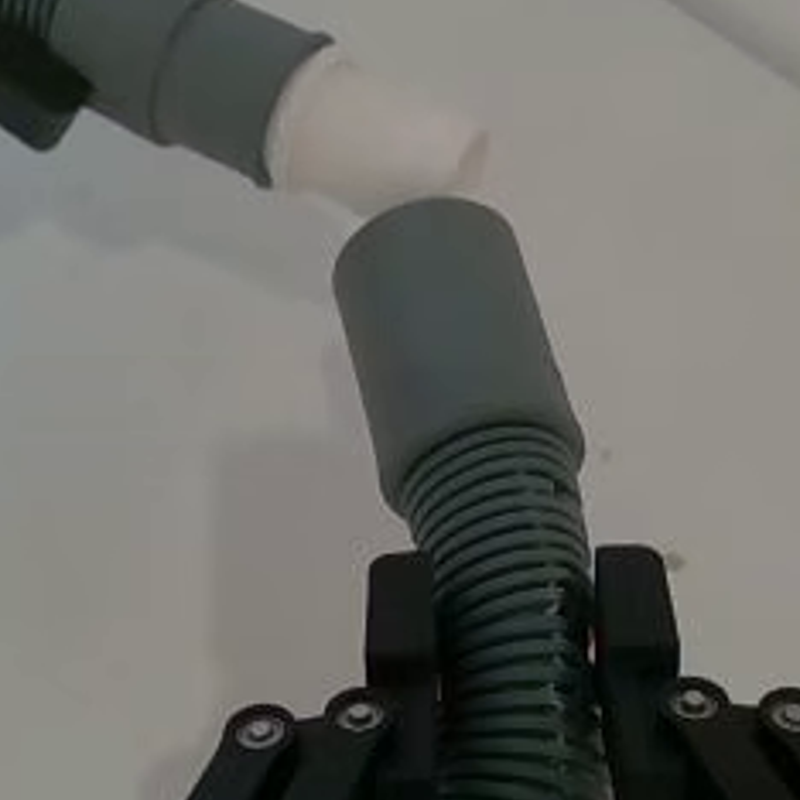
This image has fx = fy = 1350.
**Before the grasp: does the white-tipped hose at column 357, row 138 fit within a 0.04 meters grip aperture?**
yes

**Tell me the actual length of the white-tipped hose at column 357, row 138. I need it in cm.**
2.5 centimeters

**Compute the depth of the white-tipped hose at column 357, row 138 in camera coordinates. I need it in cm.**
18.3 centimeters

